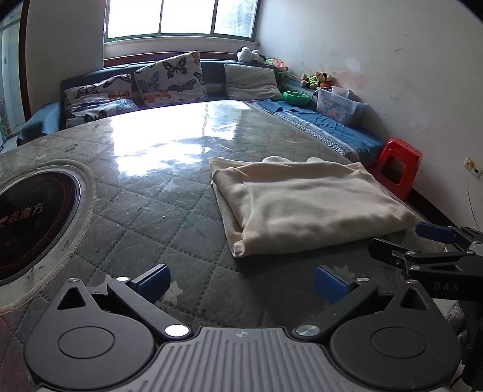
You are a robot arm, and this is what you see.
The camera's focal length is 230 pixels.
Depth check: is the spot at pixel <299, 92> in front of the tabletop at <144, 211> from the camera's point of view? no
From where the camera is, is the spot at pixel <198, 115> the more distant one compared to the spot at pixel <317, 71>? no
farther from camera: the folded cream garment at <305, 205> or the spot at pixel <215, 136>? the spot at pixel <215, 136>
